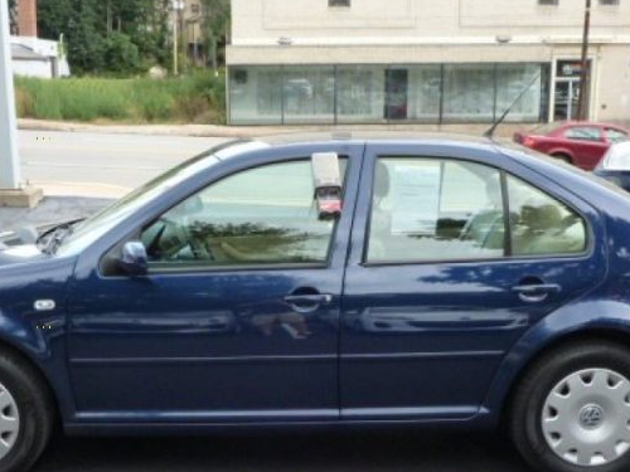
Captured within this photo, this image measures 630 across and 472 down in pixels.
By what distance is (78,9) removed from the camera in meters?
70.2

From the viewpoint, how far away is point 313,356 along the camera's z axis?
3941 mm

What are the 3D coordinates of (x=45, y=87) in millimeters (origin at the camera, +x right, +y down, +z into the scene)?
(-11628, -6421, 39857)

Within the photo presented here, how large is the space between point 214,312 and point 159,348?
284 mm

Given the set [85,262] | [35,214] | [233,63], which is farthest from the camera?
[233,63]

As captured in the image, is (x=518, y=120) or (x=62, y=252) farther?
(x=518, y=120)

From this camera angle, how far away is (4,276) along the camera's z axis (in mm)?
3919

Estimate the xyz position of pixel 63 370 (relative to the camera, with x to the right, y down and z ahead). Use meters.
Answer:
(-1.08, 0.58, 3.92)

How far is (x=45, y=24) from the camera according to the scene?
69383 millimetres

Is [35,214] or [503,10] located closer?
[35,214]

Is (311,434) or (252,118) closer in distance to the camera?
(311,434)

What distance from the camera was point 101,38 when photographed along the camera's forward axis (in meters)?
69.5

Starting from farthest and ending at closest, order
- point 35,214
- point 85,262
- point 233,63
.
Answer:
point 233,63, point 35,214, point 85,262

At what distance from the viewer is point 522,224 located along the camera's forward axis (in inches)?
162

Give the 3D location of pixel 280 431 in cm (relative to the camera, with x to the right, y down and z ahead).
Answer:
(-15, 86, 404)

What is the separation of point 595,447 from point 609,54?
3721cm

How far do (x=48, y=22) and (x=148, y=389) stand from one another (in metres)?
70.2

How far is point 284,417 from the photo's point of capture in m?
4.02

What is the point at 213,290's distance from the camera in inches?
154

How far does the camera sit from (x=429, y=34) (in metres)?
39.0

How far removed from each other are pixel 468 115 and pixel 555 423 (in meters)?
36.2

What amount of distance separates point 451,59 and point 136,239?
119 ft

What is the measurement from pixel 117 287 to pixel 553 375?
191 cm
